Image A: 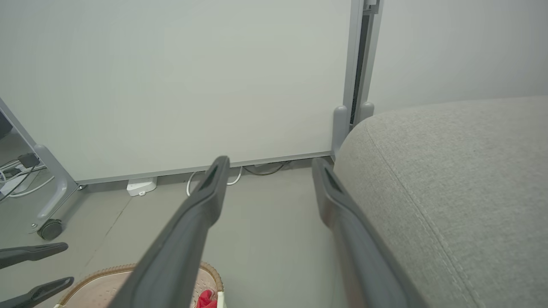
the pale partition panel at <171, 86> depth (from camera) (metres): 0.55
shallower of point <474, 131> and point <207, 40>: point <474, 131>
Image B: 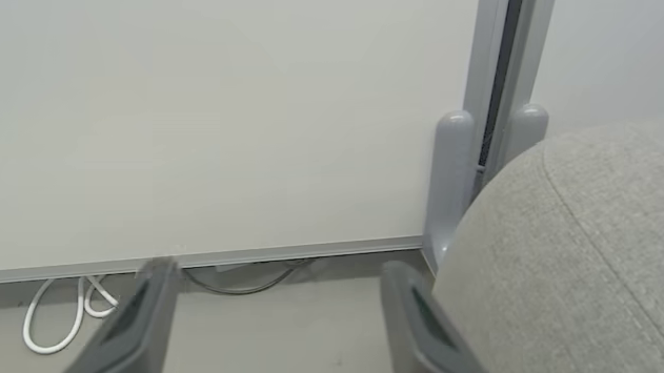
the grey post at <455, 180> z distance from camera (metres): 0.60
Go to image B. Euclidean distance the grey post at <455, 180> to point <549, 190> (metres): 0.33
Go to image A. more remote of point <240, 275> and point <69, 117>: point <69, 117>
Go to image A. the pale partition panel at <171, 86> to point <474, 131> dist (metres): 0.61
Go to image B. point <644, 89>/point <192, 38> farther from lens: point <644, 89>
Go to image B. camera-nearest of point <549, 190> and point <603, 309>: point <603, 309>
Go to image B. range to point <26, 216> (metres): 0.56
